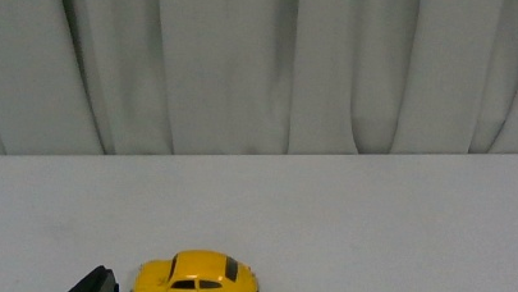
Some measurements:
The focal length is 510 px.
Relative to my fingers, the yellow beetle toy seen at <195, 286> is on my left.
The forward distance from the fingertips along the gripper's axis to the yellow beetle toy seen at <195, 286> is 21.4 centimetres.
